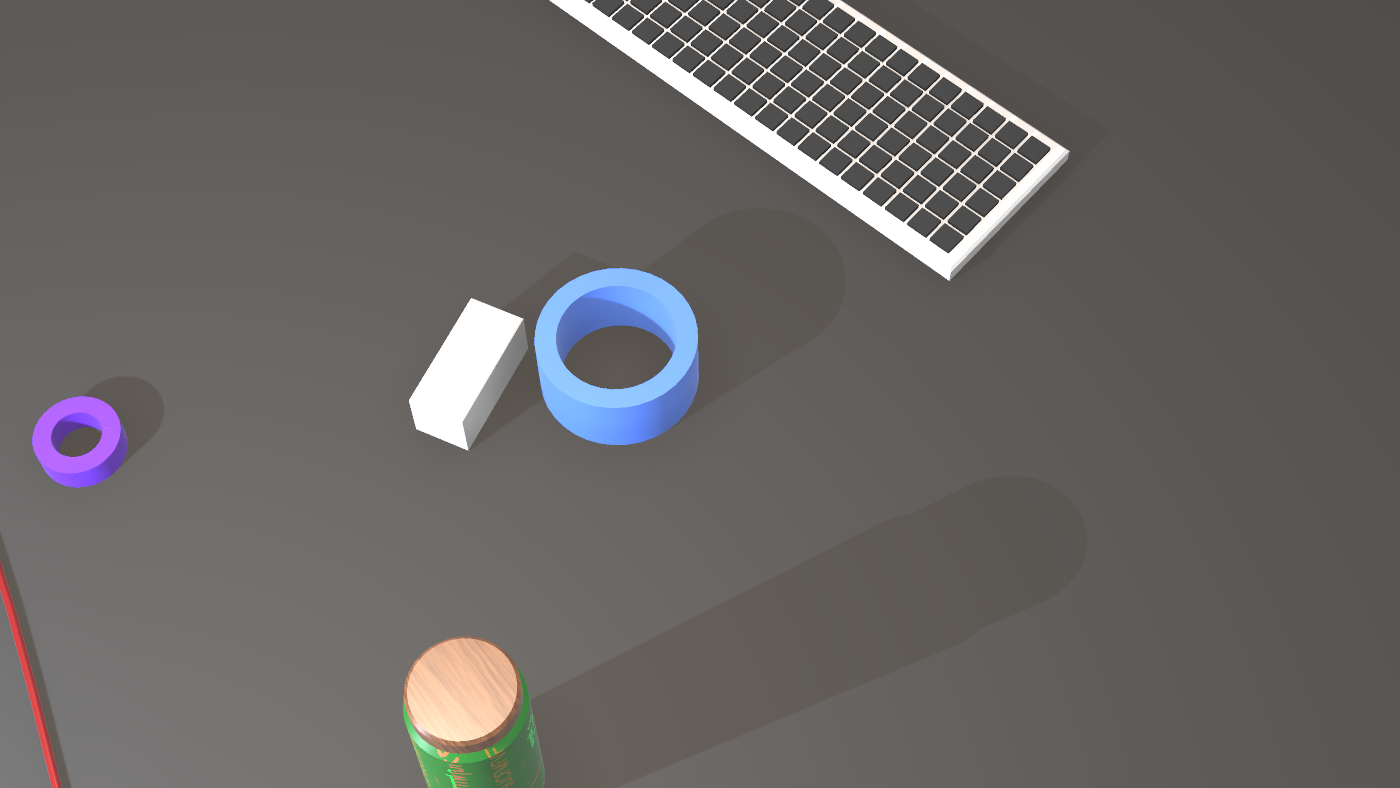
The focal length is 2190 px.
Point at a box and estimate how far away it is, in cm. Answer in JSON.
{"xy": [469, 374], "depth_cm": 137.1}
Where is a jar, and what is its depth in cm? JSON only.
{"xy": [472, 718], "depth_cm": 114.6}
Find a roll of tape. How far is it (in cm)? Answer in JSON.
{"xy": [70, 421], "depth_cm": 138.9}
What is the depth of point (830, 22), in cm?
153.4
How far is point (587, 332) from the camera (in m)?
1.43
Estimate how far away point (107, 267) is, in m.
1.46
